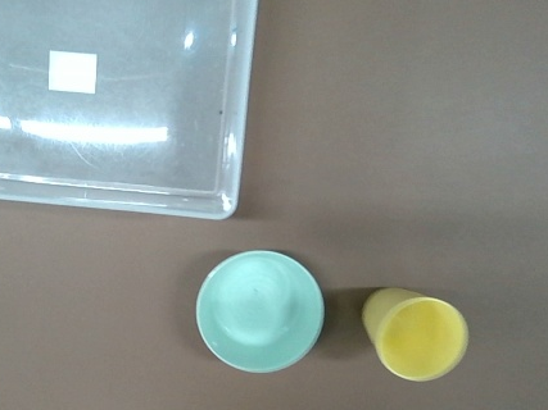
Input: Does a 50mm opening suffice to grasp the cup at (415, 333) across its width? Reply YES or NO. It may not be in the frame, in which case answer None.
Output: NO
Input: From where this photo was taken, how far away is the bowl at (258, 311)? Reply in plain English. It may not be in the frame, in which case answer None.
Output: 515mm or so.
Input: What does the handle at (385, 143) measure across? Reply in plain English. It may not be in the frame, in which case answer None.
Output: None
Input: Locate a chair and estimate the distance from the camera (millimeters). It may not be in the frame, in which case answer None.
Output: None
